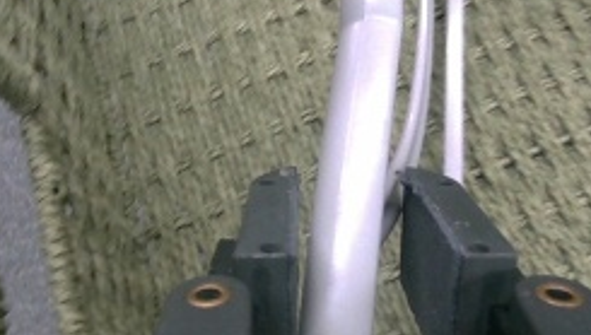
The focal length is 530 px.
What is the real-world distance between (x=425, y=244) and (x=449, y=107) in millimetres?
126

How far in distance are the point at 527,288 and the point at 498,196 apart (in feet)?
0.42

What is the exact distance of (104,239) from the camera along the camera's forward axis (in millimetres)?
164

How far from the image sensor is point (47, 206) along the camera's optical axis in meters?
0.14

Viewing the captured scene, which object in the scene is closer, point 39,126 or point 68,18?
point 39,126

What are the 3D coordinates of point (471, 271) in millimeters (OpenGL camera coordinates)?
(26, -15, -75)

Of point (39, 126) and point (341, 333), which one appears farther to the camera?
point (39, 126)

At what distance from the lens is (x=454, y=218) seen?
0.09 m

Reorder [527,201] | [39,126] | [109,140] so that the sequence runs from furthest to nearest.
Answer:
1. [109,140]
2. [527,201]
3. [39,126]

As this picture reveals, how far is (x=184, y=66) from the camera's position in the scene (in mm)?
227

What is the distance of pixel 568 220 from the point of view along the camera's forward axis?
188 mm

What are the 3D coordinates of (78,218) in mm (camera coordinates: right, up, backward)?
(-61, -14, -147)

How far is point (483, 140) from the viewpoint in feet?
0.66

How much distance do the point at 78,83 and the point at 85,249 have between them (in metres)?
0.07

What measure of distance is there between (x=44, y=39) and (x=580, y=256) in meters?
0.20

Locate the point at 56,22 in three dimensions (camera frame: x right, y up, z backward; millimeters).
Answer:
(-87, 53, -193)

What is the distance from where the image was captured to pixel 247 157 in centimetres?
20.8

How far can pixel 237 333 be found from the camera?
63mm

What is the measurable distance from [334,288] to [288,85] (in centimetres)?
14.6

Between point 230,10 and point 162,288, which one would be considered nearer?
point 162,288

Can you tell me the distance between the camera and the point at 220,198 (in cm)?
20.3

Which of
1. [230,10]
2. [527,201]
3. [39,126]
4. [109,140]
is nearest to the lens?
[39,126]

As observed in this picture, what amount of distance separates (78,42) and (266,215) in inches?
6.36
